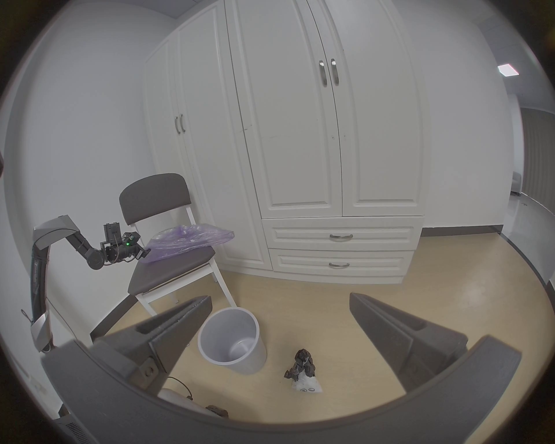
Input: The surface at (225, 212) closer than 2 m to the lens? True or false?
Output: True
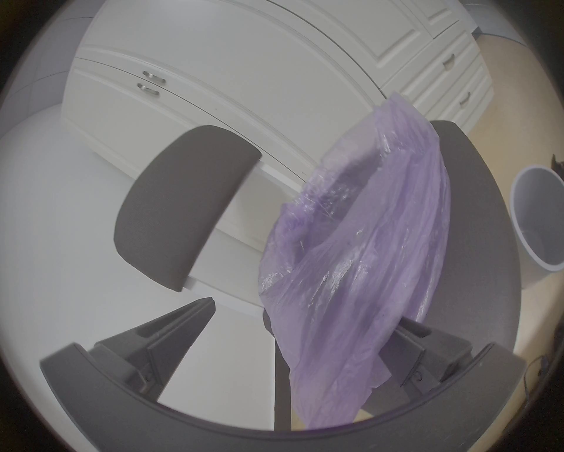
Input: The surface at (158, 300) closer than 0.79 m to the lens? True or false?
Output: True
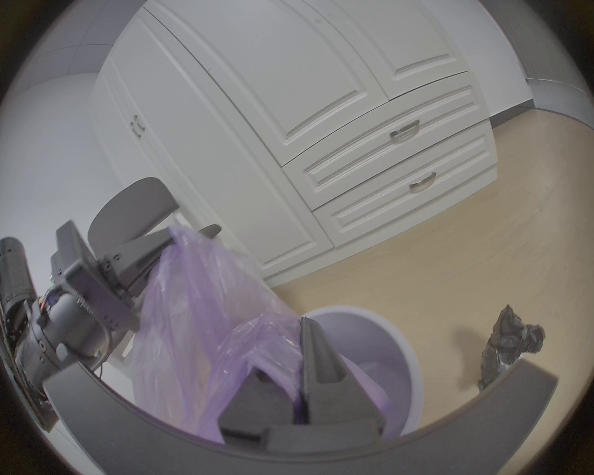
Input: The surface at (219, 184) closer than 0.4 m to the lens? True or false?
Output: False
